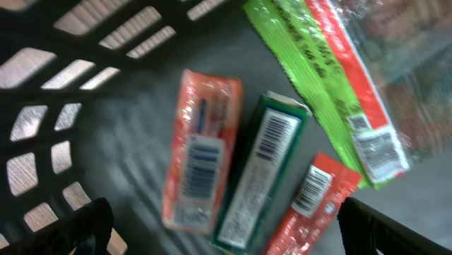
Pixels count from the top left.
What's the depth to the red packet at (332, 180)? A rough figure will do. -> 6 inches.
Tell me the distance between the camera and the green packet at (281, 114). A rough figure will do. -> 5 inches.
